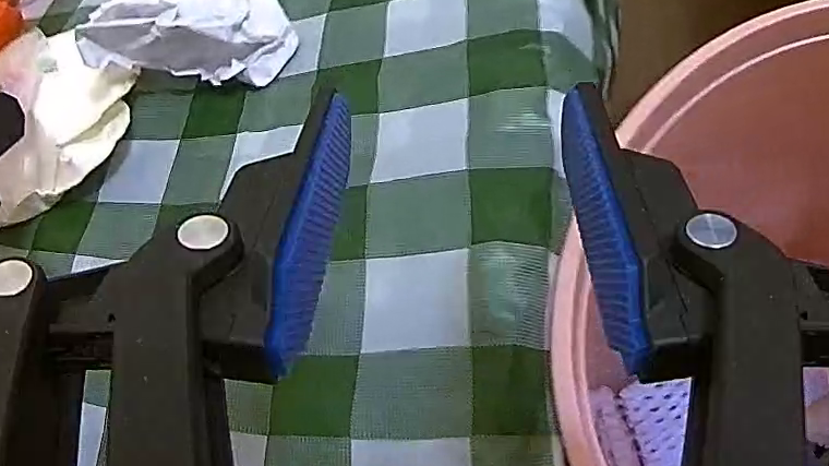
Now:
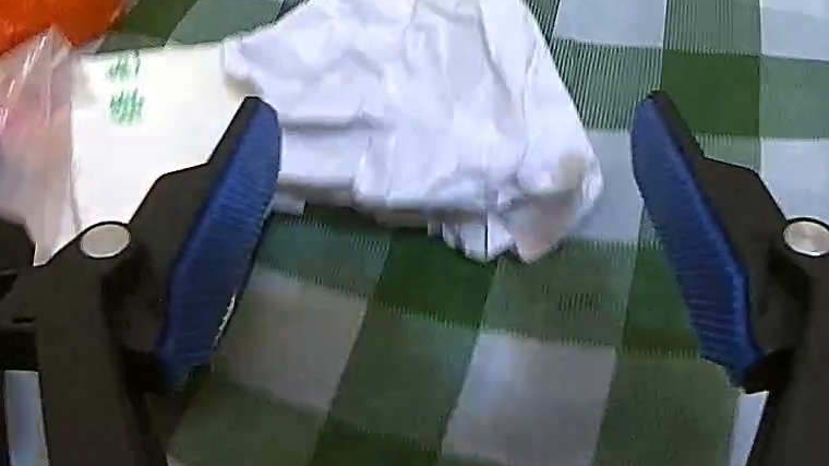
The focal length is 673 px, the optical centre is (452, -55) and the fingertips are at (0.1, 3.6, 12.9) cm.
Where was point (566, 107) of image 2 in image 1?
[277, 9]
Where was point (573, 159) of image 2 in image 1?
[281, 32]
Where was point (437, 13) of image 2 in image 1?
out of view
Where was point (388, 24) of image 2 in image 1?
out of view
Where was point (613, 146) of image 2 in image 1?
[303, 26]
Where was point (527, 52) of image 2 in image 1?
out of view
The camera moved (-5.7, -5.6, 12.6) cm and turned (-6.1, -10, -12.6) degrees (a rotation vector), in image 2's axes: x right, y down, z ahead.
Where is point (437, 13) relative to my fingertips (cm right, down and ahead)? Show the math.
In image 1: out of view, so can't triangulate
Depth by eye ≈ 17.3 cm
Right of the camera = (x - centre x) * depth / focal length = (437 - 452) * 17.3 / 673 = -0.4 cm
Down from the camera = (y - centre y) * depth / focal length = (13 - (-55)) * 17.3 / 673 = 1.7 cm
Offset = (right, down, depth) - fingertips = (-0.4, 1.7, 17.3) - (0.1, 3.6, 12.9) = (-0.5, -1.9, 4.4) cm
If I closed now, would that point be between the fingertips? no
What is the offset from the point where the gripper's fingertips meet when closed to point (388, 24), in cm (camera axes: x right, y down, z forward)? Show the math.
In image 1: out of view, so can't triangulate
Depth by eye ≈ 17.3 cm
Right of the camera = (x - centre x) * depth / focal length = (388 - 452) * 17.3 / 673 = -1.6 cm
Down from the camera = (y - centre y) * depth / focal length = (24 - (-55)) * 17.3 / 673 = 2.0 cm
Offset = (right, down, depth) - fingertips = (-1.6, 2.0, 17.3) - (0.1, 3.6, 12.9) = (-1.7, -1.6, 4.4) cm
If I closed now, would that point be between the fingertips? no
